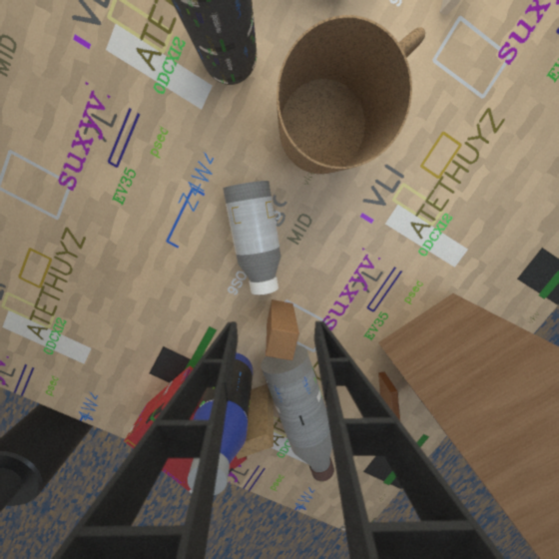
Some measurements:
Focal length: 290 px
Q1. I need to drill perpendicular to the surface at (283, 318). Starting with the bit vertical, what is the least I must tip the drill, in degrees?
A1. 90

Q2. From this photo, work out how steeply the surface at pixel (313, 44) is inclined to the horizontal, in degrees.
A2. 88

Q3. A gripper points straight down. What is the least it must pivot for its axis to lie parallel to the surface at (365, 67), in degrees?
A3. 2

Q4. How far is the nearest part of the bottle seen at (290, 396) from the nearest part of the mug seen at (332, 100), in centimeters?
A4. 19.2

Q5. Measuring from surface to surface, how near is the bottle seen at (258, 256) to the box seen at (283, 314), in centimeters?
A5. 1.9

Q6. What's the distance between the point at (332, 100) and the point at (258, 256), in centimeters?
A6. 17.1

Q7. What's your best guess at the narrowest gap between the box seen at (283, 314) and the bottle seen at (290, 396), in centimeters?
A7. 2.6

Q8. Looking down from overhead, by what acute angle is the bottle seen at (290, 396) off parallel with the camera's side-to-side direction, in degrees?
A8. 73

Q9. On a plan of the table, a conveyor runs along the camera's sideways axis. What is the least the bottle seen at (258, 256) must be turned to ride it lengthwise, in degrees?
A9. 81

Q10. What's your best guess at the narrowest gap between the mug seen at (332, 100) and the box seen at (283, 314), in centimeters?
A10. 14.2

